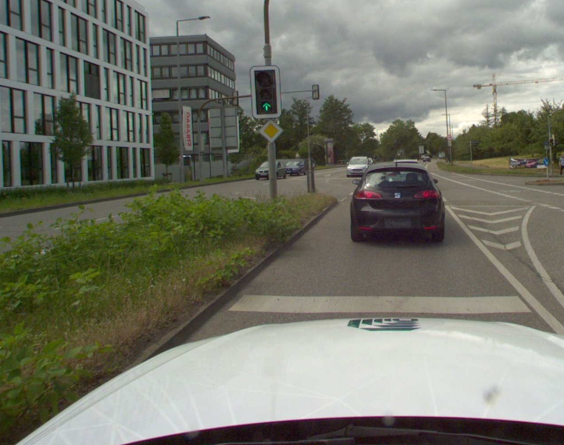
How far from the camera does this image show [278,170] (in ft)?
114

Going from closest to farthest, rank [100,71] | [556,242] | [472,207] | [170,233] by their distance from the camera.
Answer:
1. [170,233]
2. [556,242]
3. [472,207]
4. [100,71]

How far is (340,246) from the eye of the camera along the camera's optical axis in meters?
7.58

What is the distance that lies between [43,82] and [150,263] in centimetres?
3447

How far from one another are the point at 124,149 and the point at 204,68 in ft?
85.4

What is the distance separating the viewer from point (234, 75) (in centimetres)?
7818

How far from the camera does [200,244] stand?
20.6ft

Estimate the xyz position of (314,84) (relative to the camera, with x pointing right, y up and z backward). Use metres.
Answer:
(2.11, 8.52, -26.55)

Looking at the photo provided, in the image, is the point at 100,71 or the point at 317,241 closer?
the point at 317,241

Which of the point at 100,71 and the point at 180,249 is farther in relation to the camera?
the point at 100,71

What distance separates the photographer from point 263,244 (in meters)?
7.00

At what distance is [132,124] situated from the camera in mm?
46666

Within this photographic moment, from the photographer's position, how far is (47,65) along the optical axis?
35717mm

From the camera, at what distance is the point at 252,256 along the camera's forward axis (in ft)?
20.4

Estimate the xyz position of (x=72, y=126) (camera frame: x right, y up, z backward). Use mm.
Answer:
(-12330, 5957, -29224)

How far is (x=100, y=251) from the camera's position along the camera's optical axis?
5.87m

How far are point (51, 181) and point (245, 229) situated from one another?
110 feet

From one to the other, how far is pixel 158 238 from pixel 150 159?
149 feet

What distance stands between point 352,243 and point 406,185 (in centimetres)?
140

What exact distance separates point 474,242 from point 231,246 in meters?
4.14

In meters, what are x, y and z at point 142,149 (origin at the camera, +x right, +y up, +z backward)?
(-13.78, 7.66, -48.47)

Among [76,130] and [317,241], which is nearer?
[317,241]

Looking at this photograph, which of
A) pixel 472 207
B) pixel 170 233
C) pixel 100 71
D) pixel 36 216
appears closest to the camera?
pixel 170 233
